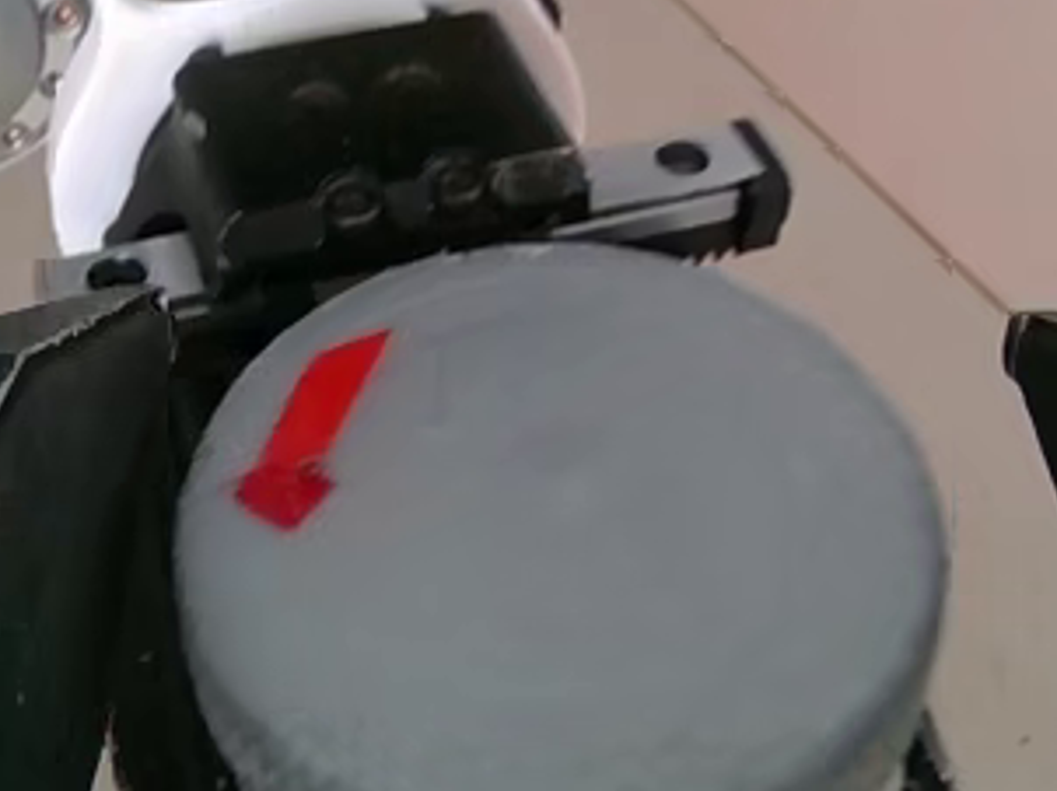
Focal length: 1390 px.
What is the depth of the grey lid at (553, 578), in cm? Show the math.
Physical size ≈ 4.6 cm
Endpoints: (185, 502), (928, 656)
Size in the image = √((928 - 185)² + (656 - 502)²) = 759 px
Distance from the camera = focal length · physical size / size in the image = 1390 · 4.6 / 759 = 8.4 cm
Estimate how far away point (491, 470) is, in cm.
8.9
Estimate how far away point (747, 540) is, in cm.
8.4
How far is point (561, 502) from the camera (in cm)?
8.7
